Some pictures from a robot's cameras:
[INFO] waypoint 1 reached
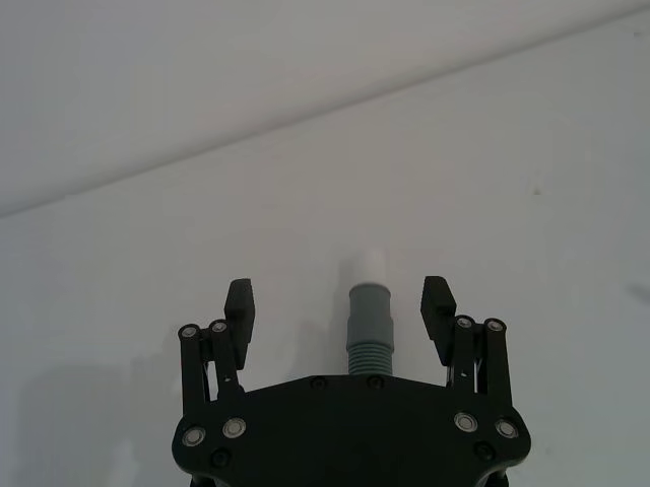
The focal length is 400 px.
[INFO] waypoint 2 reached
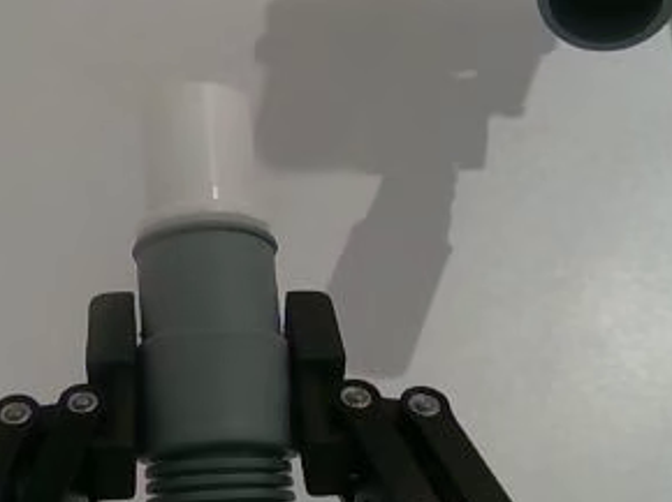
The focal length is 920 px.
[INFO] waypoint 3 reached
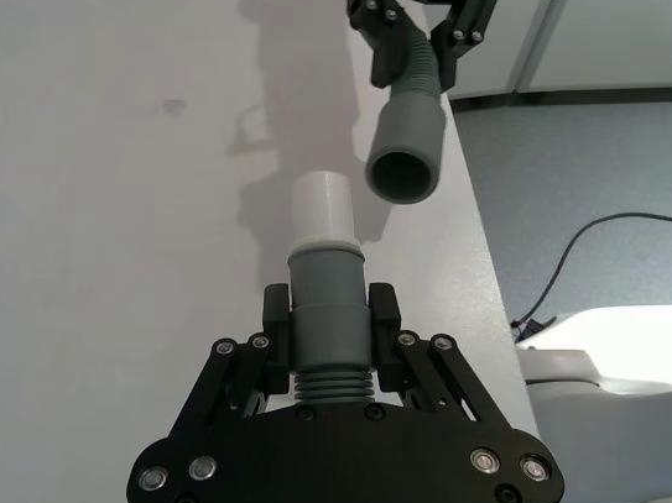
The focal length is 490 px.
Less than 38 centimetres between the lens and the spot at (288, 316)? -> Yes
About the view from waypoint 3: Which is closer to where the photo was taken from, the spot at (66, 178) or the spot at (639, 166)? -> spot at (66, 178)
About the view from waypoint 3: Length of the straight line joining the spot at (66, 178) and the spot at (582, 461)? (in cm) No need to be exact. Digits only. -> 56
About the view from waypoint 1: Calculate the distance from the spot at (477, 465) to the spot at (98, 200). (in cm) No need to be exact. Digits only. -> 33
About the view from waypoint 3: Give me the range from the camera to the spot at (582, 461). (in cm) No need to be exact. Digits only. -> 51
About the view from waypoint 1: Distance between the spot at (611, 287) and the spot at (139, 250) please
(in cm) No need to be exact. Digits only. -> 35
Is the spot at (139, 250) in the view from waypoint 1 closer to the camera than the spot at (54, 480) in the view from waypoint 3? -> No
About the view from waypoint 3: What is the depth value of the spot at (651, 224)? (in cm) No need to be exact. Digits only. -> 117
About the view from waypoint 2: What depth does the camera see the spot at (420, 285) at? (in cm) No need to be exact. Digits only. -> 30
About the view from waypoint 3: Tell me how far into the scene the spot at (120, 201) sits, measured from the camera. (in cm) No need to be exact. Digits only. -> 34
